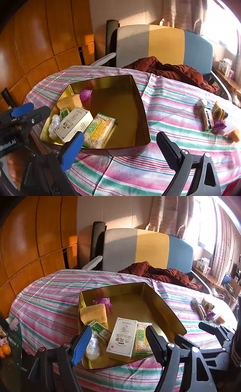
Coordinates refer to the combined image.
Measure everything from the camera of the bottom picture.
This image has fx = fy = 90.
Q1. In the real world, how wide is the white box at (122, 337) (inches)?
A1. About 2.1 inches across.

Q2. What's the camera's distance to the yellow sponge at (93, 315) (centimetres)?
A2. 24.8 centimetres from the camera.

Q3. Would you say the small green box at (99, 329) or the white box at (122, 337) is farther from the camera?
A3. The more distant is the small green box.

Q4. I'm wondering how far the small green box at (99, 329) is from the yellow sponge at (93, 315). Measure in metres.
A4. Roughly 0.042 metres.

